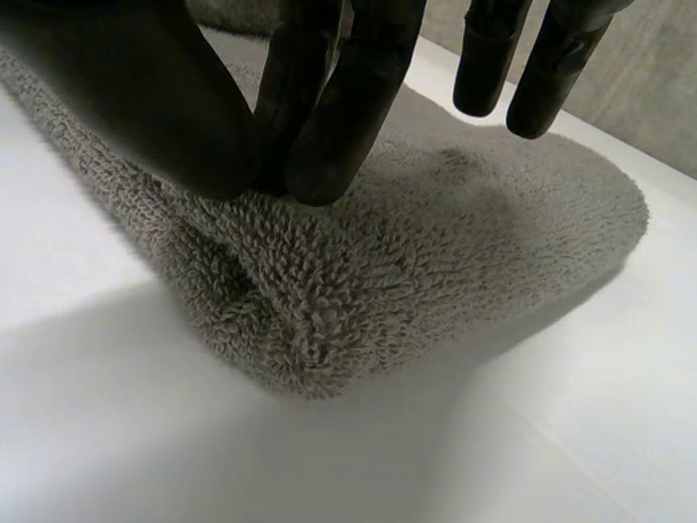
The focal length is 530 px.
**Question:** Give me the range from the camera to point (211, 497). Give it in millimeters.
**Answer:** Roughly 108 millimetres

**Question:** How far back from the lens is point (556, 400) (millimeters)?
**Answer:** Roughly 164 millimetres

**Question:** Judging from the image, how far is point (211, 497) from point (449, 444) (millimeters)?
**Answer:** Roughly 62 millimetres

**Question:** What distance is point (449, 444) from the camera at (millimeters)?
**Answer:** Roughly 137 millimetres

